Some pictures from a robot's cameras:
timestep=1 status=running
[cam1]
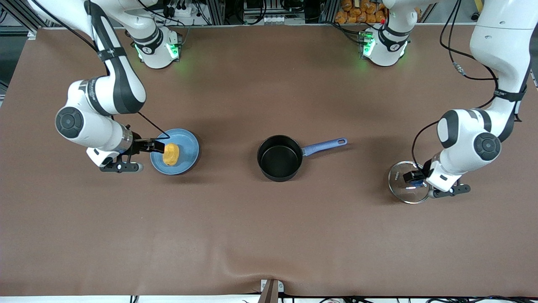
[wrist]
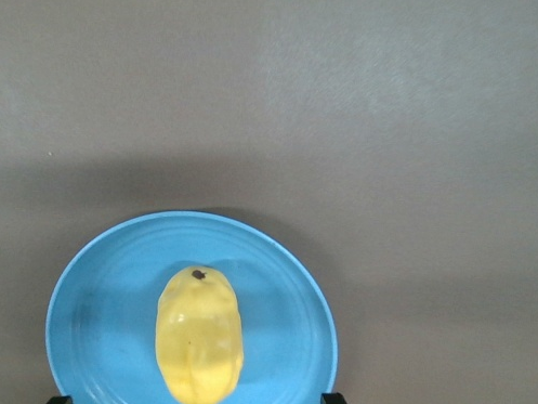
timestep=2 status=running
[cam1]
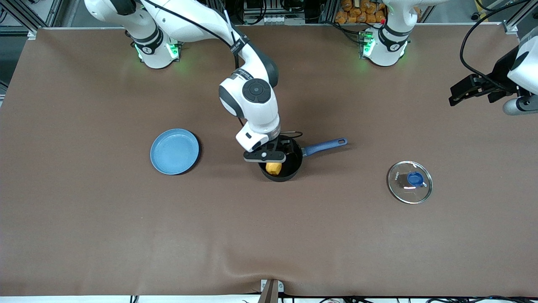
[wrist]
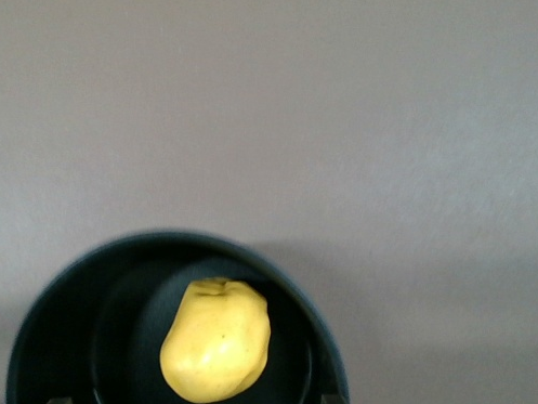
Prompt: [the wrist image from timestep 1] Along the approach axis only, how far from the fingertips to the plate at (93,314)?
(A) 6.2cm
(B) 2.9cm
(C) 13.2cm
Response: (C) 13.2cm

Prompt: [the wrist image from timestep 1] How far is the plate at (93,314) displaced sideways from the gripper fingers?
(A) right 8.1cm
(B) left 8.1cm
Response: (B) left 8.1cm

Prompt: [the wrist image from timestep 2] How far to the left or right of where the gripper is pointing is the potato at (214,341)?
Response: right 0.6cm

